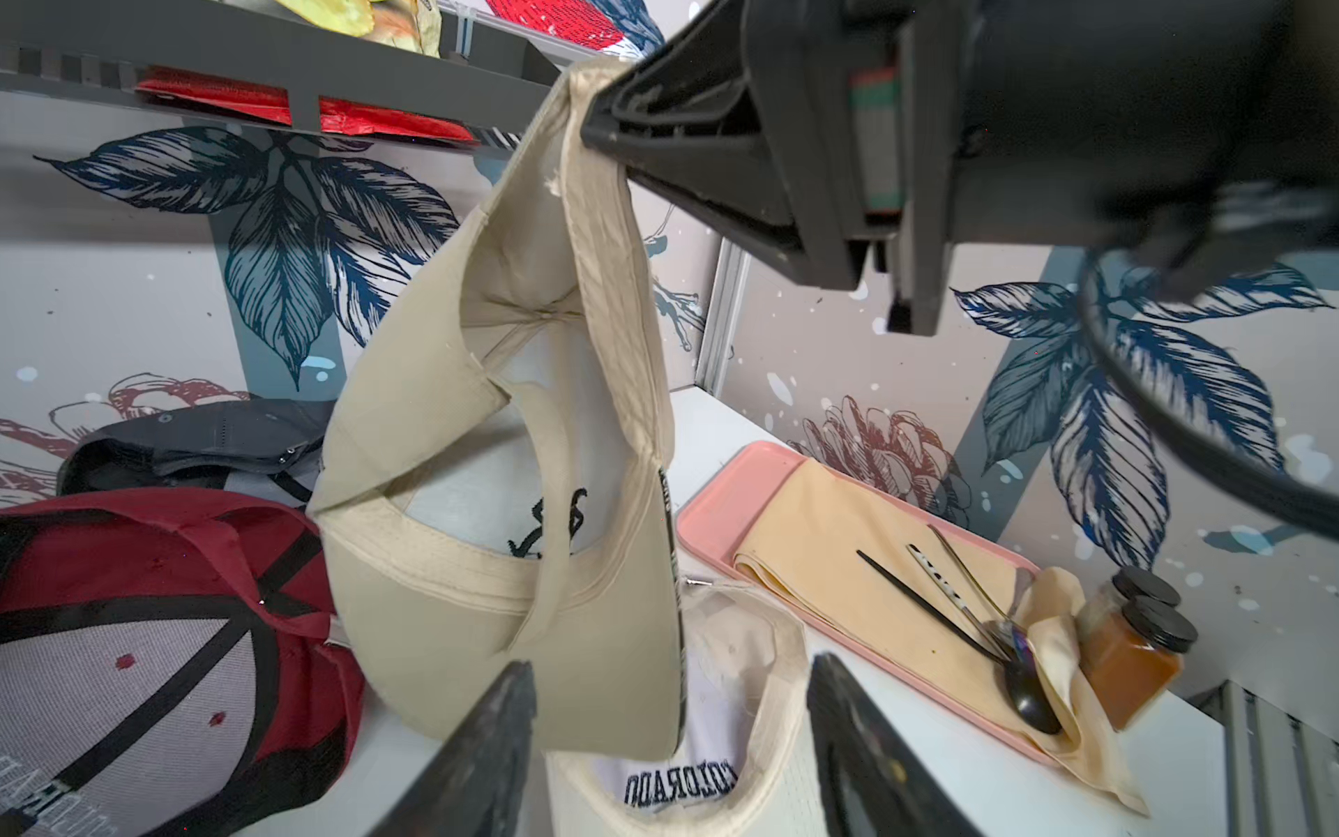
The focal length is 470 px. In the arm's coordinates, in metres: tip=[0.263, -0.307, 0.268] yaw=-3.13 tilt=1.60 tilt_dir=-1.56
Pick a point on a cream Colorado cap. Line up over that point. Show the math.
Cream Colorado cap: pixel (681, 786)
Going straight down, the gripper lands: below the picture
Error right in the picture ≈ 0.051 m
Error up in the picture ≈ 0.113 m
Picture right, in the arm's axes = (cos(yaw), sin(yaw)) = (cos(-3.13), sin(-3.13)) = (-1.000, -0.012)
Picture up, in the arm's axes = (-sin(yaw), cos(yaw)) = (0.012, -1.000)
Move = error right × picture right + error up × picture up = 0.051 × (-1.000, -0.012) + 0.113 × (0.012, -1.000) = (-0.050, -0.114) m
New position = tip + move = (0.263, -0.307) + (-0.050, -0.114) = (0.213, -0.421) m
Length of the move = √((-0.050)² + (-0.114)²) = 0.124 m
Lined up to begin with (within 0.02 m)? 0.124 ≥ 0.02, so no
